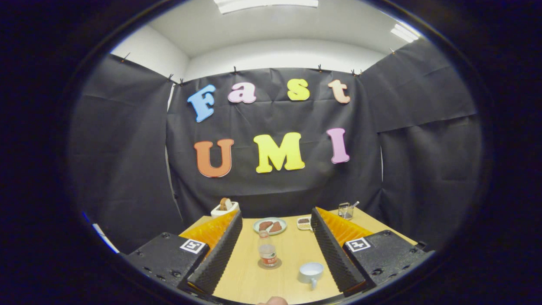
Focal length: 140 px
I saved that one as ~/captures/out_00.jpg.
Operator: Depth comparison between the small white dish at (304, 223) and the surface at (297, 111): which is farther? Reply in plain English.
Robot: Between the surface at (297, 111) and the small white dish at (304, 223), the one that lies farther from the camera is the surface at (297, 111).
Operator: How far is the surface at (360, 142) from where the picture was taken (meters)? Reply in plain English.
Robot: The surface at (360, 142) appears at a camera distance of 1.023 meters.
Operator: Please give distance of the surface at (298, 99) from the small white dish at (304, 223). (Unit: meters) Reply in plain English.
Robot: The real-world distance between the surface at (298, 99) and the small white dish at (304, 223) is approximately 1.028 meters.
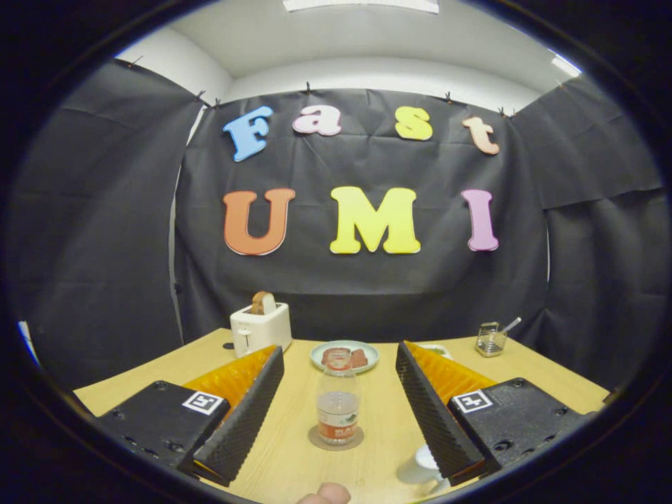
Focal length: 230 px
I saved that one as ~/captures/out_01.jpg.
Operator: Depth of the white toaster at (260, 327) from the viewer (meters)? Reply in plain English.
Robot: From the lens, the white toaster at (260, 327) is about 0.531 meters away.
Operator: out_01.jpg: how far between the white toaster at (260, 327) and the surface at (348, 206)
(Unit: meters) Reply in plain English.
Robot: A straight line from the white toaster at (260, 327) to the surface at (348, 206) would be 0.591 meters long.
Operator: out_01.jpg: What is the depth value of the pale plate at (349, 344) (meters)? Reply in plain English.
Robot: The depth of the pale plate at (349, 344) is 0.645 meters.
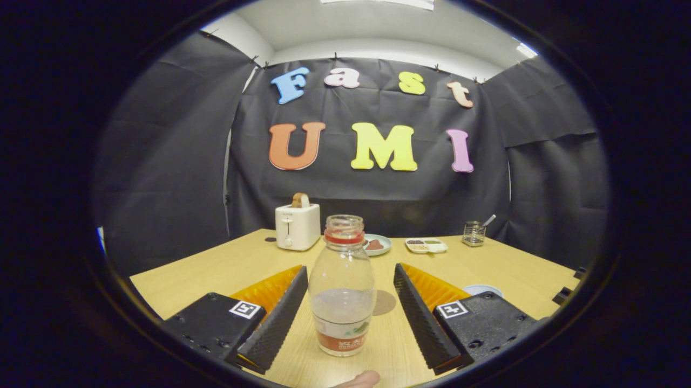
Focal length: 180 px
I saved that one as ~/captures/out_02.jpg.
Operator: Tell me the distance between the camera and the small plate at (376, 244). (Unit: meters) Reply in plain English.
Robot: The z-distance from the camera to the small plate at (376, 244) is 0.592 meters.
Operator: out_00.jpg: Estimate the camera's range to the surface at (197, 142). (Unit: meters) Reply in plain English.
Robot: The camera's distance to the surface at (197, 142) comes out to 0.998 meters.
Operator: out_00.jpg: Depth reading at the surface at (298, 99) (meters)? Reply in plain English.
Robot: Looking through the camera, the surface at (298, 99) is about 1.058 meters away.
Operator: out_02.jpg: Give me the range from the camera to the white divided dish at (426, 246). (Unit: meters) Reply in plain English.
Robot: The picture puts the white divided dish at (426, 246) at a depth of 0.583 meters.
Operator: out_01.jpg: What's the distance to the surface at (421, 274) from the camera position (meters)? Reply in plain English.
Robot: The camera is separated from the surface at (421, 274) by 0.811 meters.
